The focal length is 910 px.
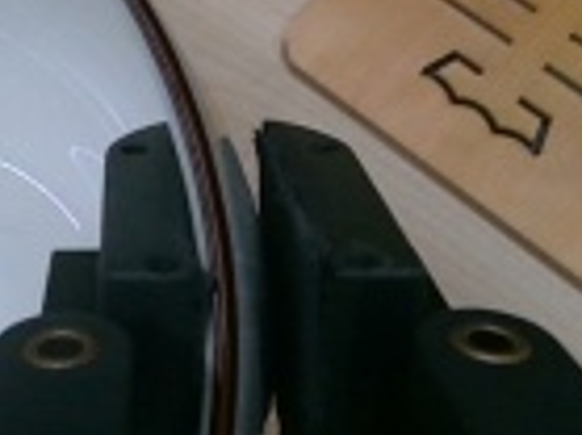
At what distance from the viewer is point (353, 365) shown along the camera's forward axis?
3.14 inches

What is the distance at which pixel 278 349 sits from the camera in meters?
0.091

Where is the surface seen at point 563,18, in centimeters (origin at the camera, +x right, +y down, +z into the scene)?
(9.2, -6.9, 32.5)

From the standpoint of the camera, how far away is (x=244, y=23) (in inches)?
12.85

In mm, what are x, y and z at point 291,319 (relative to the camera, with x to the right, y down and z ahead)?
(0, 9, 87)

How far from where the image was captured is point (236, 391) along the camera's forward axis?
0.267ft

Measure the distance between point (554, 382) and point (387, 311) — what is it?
0.046 feet

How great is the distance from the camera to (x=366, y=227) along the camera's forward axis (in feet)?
0.282

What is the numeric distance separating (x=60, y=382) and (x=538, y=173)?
26.3 centimetres

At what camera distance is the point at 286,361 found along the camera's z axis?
0.087 metres

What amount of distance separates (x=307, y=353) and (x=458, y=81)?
24.9cm

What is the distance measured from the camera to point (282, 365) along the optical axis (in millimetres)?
89

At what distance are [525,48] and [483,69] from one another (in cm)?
1.6

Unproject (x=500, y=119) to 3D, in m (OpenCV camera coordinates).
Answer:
(0.068, -0.033, 0.314)

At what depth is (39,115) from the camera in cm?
16.4

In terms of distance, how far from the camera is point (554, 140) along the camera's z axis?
0.312m

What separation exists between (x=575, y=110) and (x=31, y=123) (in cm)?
20.7
